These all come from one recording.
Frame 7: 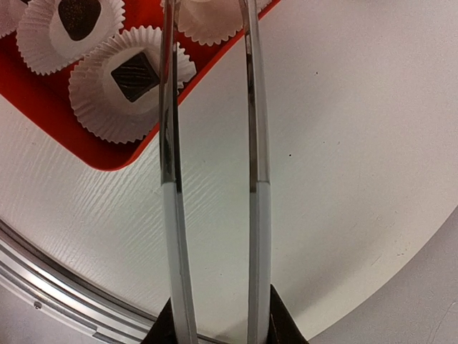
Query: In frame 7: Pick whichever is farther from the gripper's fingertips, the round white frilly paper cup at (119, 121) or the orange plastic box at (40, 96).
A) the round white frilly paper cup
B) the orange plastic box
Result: B
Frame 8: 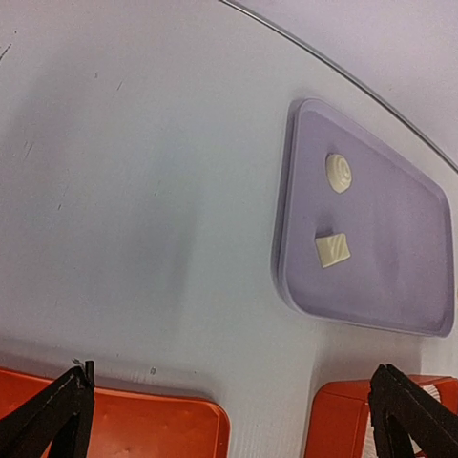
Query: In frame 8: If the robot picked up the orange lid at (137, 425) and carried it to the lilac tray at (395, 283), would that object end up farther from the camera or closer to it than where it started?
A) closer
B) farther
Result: B
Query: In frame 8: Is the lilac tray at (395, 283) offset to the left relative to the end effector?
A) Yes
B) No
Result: B
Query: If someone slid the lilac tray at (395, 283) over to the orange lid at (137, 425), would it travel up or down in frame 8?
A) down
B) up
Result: A
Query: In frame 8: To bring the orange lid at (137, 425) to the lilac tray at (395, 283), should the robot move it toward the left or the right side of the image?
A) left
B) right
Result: B
